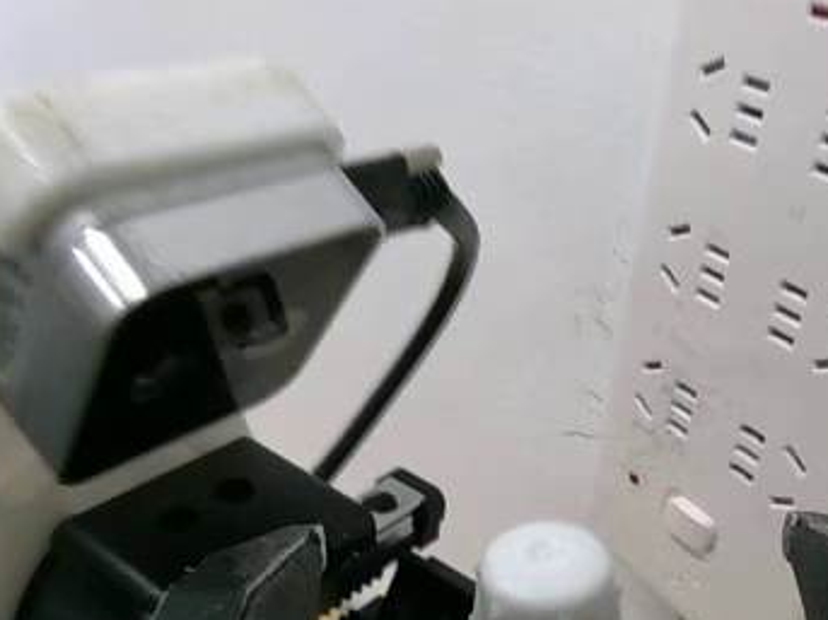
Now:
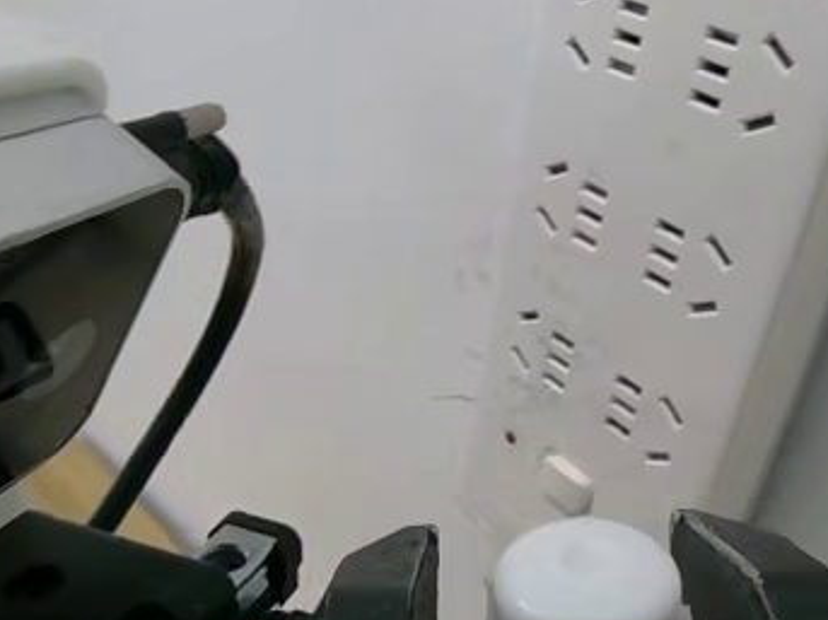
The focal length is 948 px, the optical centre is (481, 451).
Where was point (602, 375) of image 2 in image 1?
[726, 423]
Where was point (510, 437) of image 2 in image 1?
[633, 478]
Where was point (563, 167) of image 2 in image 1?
[686, 229]
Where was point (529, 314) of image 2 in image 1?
[653, 364]
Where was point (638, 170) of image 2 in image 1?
[761, 234]
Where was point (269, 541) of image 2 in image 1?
moved
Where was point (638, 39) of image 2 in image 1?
[760, 113]
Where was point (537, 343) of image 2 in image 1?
[660, 391]
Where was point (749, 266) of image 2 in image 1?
out of view
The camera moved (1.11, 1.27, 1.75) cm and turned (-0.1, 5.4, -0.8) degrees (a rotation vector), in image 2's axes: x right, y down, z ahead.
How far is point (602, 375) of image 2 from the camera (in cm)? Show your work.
In image 1: (726, 423)
Lens distortion: small
Without the rotation = (726, 423) rotated by (0.1, -5.4, 0.8) degrees = (633, 425)
Shift in y = 425 - 375 = 50 px
Pixels from centre = 425 - 451 = -26 px
Depth = (focal length * move down - pixels from centre * move ahead) / shift = (948 * 1.27 - (-26) * 1.75) / 50 = (1203.96 - (-45.5)) / 50 = 1249.46 / 50 = 25.0 cm
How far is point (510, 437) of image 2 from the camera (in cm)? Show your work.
In image 1: (633, 478)
Lens distortion: small
Without the rotation = (633, 478) rotated by (0.1, -5.4, 0.8) degrees = (542, 478)
Shift in y = 478 - 437 = 41 px
Pixels from centre = 478 - 451 = 27 px
Depth = (focal length * move down - pixels from centre * move ahead) / shift = (948 * 1.27 - 27 * 1.75) / 41 = (1203.96 - 47.25) / 41 = 1156.71 / 41 = 28.2 cm
